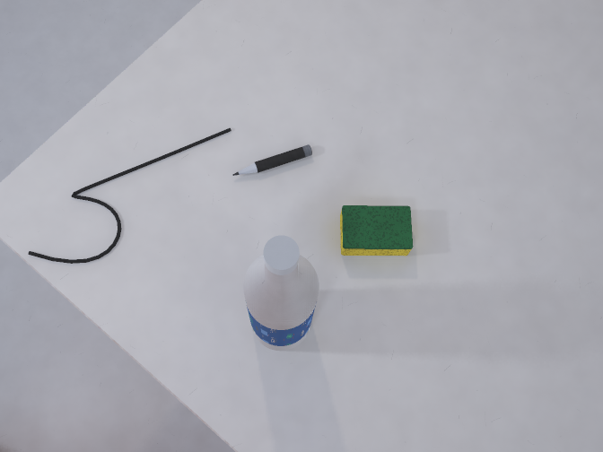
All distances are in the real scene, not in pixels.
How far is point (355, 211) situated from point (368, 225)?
2.5cm

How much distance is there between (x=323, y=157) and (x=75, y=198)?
1.123 feet

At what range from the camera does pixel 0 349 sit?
1394 millimetres

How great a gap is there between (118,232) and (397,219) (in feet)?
1.203

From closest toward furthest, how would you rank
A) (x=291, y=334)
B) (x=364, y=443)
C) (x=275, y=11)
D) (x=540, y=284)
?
(x=291, y=334)
(x=364, y=443)
(x=540, y=284)
(x=275, y=11)

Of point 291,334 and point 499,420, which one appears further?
point 499,420

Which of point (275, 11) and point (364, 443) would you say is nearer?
point (364, 443)

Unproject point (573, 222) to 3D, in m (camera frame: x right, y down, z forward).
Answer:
(0.375, -0.004, 0.861)

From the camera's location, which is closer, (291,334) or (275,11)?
(291,334)

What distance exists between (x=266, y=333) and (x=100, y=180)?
1.118ft

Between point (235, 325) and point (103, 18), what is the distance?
47.70 inches

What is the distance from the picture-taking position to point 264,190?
2.830 feet

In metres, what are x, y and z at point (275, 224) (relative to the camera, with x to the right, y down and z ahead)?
(-0.036, -0.002, 0.846)

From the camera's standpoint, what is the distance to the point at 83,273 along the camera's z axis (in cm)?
81.6

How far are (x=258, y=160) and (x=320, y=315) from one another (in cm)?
23.5

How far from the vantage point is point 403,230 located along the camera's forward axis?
2.661 ft

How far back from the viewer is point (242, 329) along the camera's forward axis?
0.798 metres

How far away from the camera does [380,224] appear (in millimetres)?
813

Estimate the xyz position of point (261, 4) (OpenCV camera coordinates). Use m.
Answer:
(-0.061, -0.340, 0.965)

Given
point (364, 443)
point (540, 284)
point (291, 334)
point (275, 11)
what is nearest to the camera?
point (291, 334)

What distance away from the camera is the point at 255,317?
637 mm

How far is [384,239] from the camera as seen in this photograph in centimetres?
80.7

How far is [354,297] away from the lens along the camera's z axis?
32.15 inches
